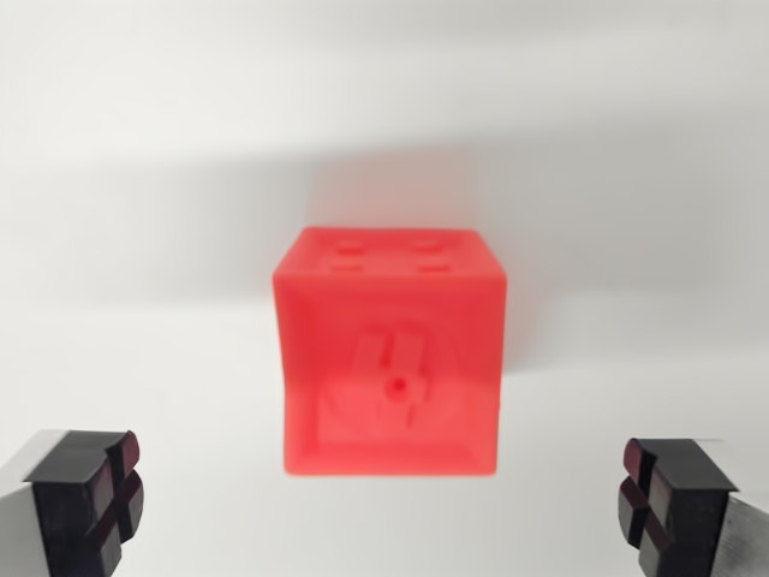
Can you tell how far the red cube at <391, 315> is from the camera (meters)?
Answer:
Relative to the camera, the red cube at <391, 315> sits at a depth of 0.140 m.
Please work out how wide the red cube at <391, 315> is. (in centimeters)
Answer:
Edge to edge, the red cube at <391, 315> spans 5.1 cm.
